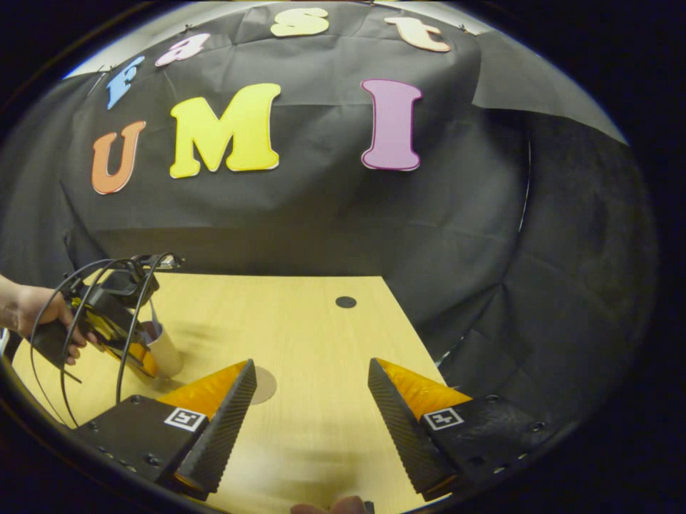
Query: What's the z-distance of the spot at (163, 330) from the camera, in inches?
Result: 10.2
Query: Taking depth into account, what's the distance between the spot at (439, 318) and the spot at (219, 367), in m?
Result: 0.732
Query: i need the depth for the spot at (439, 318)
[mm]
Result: 763
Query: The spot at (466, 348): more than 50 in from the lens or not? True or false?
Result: False
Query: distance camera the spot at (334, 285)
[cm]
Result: 65.7
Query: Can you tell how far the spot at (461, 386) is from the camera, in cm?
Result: 74.0
